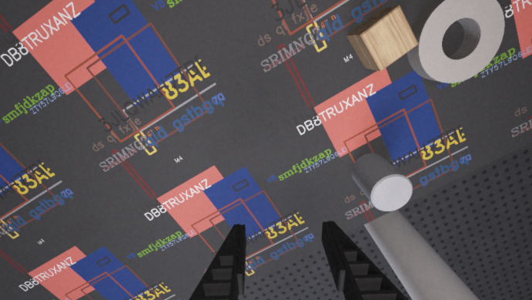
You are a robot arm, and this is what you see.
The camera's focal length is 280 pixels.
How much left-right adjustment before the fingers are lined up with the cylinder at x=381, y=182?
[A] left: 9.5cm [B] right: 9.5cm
B
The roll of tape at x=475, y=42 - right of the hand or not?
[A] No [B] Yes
B
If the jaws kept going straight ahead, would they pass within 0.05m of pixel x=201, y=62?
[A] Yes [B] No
B
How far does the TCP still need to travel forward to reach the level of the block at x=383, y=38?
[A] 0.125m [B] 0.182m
A
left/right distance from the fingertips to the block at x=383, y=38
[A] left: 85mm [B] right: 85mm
B
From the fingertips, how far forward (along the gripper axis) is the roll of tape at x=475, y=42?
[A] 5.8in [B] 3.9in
A
